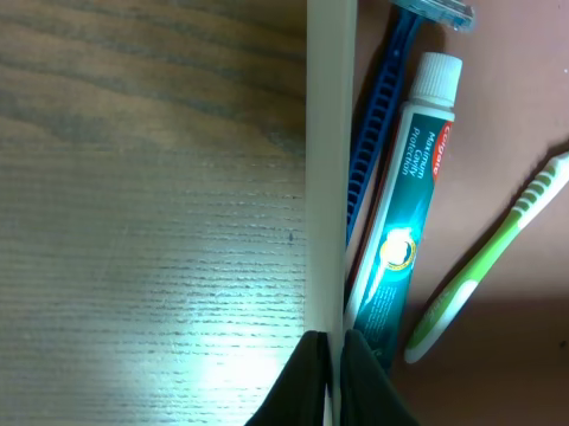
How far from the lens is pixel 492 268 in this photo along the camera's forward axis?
17.0 cm

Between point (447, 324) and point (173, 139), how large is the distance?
0.471 ft

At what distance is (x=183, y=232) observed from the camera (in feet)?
0.545

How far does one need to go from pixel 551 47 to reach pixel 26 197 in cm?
22.1

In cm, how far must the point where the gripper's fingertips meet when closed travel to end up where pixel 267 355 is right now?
9.4

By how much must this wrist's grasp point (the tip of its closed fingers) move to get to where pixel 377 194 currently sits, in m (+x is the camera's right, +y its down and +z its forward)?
(0.028, -0.041, 0.053)

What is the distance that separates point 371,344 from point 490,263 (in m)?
0.066

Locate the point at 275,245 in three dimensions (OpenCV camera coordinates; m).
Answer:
(-0.003, 0.014, 0.170)

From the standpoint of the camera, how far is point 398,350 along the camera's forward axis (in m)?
0.173

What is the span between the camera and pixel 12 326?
0.171 meters

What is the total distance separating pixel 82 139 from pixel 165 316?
8.0cm

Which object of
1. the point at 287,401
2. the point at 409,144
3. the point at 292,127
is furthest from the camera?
the point at 292,127

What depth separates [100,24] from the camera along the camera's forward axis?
0.147 metres

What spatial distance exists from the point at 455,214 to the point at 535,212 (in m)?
0.036

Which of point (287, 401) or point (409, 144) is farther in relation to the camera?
point (409, 144)

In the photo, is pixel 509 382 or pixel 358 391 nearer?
pixel 358 391

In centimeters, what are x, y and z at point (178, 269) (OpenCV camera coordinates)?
(-4.4, 2.4, 17.0)

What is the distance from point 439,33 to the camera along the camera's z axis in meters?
0.148

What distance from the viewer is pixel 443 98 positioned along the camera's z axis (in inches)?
5.37

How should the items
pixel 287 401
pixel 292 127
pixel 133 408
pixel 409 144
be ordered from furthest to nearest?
pixel 133 408, pixel 292 127, pixel 409 144, pixel 287 401

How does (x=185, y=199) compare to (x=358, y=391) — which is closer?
(x=358, y=391)

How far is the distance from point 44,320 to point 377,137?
15.7 centimetres

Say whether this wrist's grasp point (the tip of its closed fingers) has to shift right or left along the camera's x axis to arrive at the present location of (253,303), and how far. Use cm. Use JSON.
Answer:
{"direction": "left", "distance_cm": 2.3}

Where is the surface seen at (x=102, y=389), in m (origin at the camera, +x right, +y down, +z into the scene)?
(-0.080, 0.079, 0.180)

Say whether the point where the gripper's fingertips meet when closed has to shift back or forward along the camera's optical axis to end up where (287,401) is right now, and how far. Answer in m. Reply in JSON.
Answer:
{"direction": "back", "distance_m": 0.029}

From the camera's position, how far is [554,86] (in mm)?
153

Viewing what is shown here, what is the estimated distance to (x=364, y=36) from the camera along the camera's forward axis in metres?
0.146
